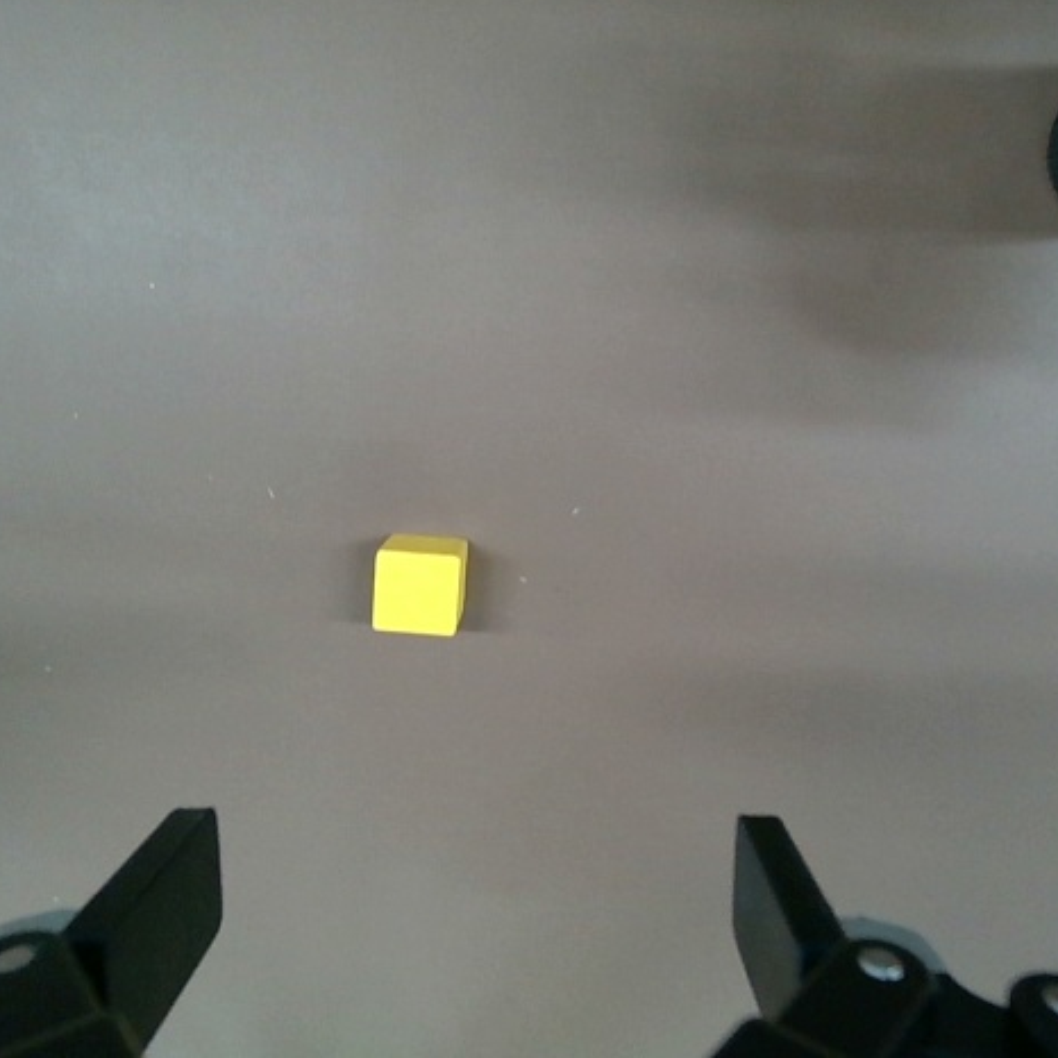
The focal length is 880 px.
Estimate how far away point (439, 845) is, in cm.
60.2
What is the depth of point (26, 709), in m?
0.58
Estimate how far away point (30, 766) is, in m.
0.59
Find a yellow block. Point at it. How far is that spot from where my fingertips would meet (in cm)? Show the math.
Where the fingertips would meet: at (485, 836), depth ≈ 16.4 cm
Yellow block: at (418, 591), depth ≈ 51.6 cm
Forward = object depth - fingertip depth = 51.6 - 16.4 = 35.2 cm
Right of the fingertips ≈ -6.2 cm
Down from the fingertips ≈ -1.6 cm
Distance = √(forward² + right² + down²) = √(35.2² + (-6.2)² + (-1.6)²) = 35.8 cm
